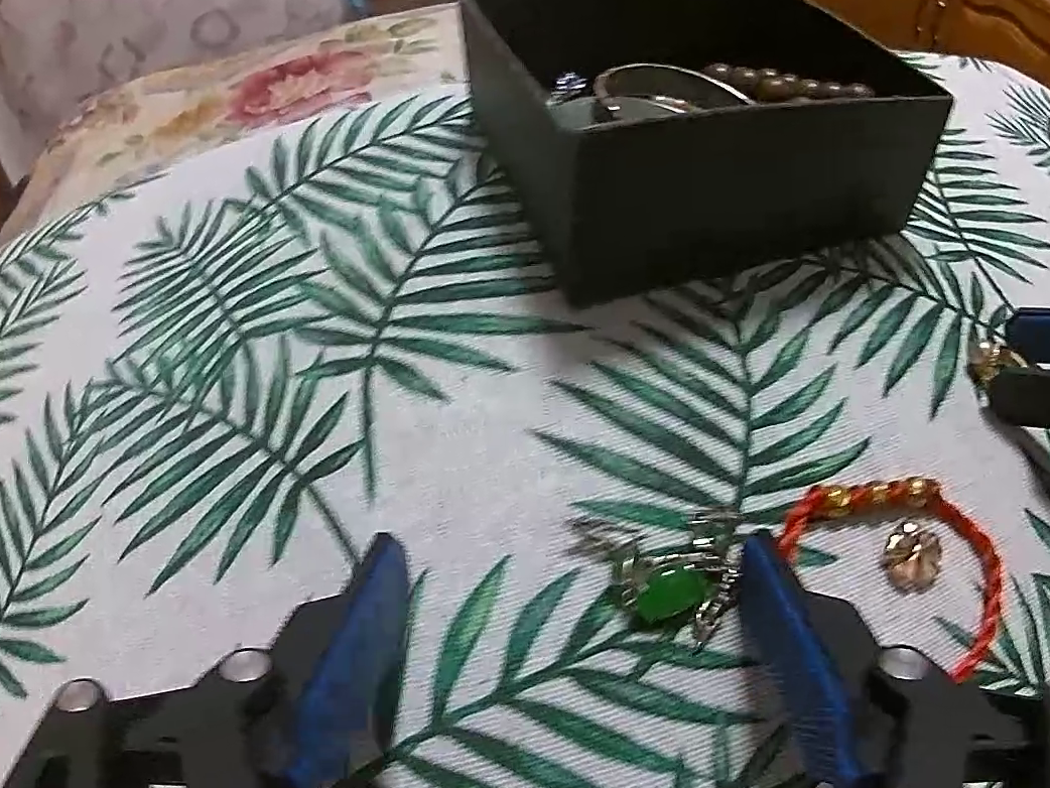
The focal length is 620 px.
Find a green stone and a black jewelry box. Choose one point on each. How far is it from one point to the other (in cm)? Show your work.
Green stone: pixel (678, 587), depth ~ 12.0 cm
Black jewelry box: pixel (628, 206), depth ~ 14.5 cm
Gap in the image plane ~ 8.5 cm
Depth gap = 14.5 - 12.0 = 2.5 cm
Total distance = sqrt(gap in the image plane**2 + depth gap**2) = sqrt(8.5**2 + 2.5**2) = 8.9 cm
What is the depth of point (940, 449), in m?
0.140
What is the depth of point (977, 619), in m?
0.113
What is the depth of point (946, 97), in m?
0.147
